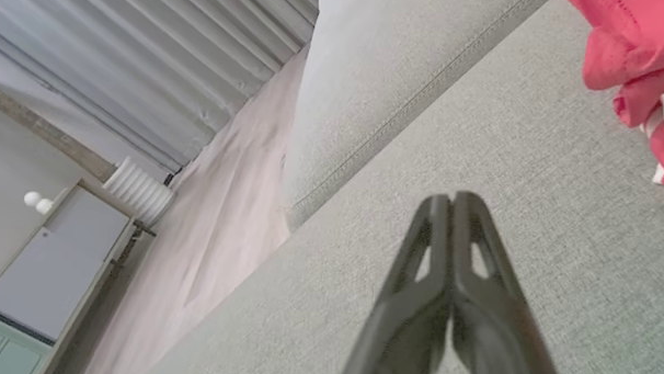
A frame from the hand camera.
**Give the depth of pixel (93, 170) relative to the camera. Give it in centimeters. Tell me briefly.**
In camera coordinates, pixel (93, 170) has a depth of 355.2 centimeters.

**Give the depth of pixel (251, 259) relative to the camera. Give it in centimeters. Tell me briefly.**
In camera coordinates, pixel (251, 259) has a depth of 175.4 centimeters.

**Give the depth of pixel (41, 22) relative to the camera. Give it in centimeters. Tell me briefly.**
In camera coordinates, pixel (41, 22) has a depth of 384.1 centimeters.

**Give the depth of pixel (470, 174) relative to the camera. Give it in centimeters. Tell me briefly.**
In camera coordinates, pixel (470, 174) has a depth of 28.3 centimeters.

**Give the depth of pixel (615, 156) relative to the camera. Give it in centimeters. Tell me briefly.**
In camera coordinates, pixel (615, 156) has a depth of 20.6 centimeters.

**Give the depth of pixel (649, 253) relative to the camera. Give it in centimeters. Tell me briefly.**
In camera coordinates, pixel (649, 253) has a depth of 16.8 centimeters.

